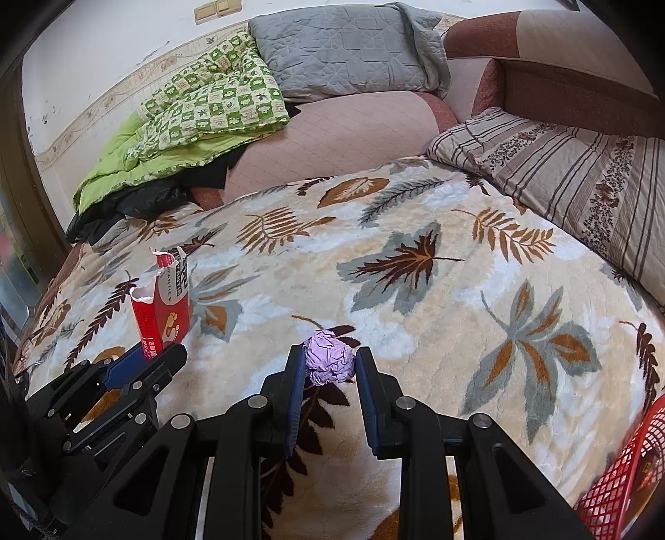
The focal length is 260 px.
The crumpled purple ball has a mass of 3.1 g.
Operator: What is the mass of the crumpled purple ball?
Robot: 3.1 g
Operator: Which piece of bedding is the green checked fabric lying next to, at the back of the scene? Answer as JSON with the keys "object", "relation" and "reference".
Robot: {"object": "green checked fabric", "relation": "next to", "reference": "grey quilted bedding"}
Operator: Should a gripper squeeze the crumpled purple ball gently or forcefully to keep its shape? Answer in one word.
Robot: Gently
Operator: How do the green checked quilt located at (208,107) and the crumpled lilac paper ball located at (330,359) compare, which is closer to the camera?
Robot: The crumpled lilac paper ball
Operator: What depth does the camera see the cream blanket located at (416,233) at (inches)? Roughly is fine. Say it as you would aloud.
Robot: Thirteen inches
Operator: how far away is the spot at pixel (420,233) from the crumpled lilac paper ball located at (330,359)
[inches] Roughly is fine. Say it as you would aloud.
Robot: Ten inches
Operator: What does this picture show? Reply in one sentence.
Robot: Black gripper jaws are positioned around a crumpled purple ball above a leaf-patterned bedspread, with a red and white carton, a red basket, a striped pillow and folded bedding around it.
